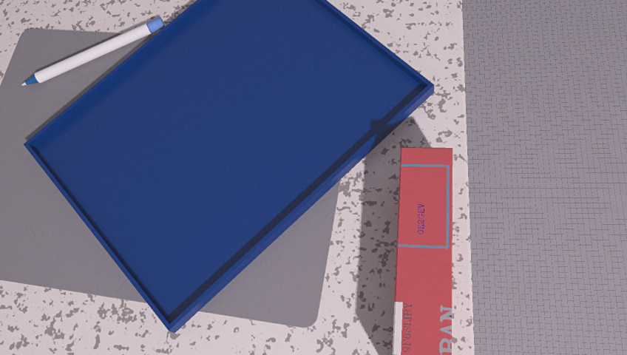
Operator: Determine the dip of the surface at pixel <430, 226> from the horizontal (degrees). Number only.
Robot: 0
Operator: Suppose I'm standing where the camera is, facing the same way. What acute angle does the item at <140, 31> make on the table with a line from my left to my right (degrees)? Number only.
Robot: 22
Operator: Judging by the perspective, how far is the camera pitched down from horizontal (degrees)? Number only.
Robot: 66
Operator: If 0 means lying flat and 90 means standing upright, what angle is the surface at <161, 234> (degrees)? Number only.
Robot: 0
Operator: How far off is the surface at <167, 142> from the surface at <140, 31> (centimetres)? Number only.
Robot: 10
